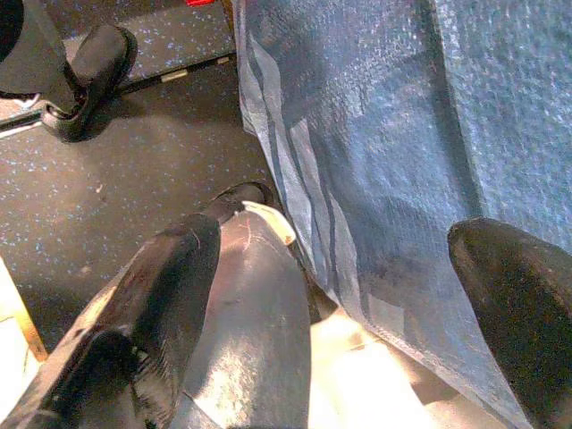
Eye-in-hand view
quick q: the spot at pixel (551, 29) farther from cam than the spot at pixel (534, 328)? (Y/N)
Y.
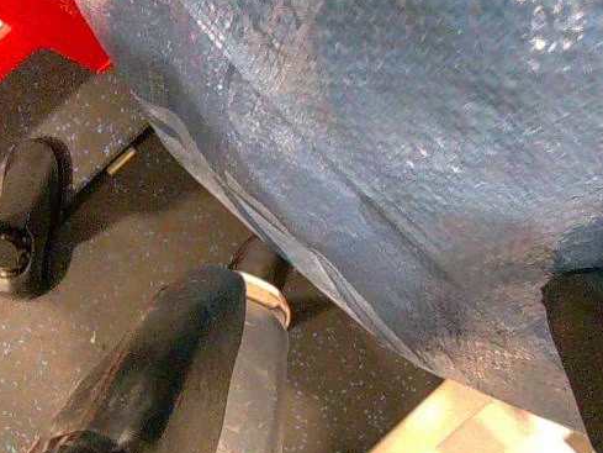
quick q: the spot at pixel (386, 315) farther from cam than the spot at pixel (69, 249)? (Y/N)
N.
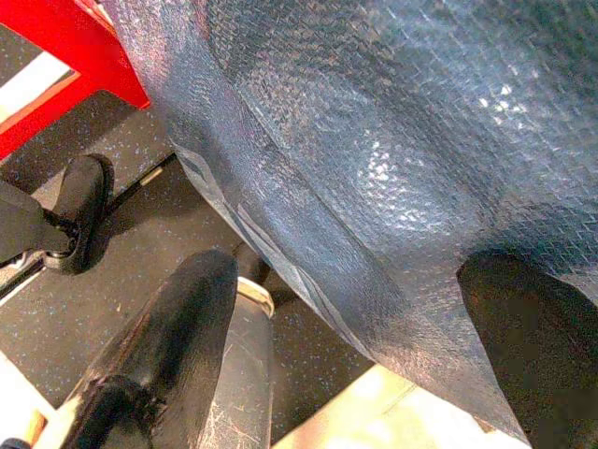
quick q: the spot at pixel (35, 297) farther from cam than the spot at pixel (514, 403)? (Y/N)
Y.
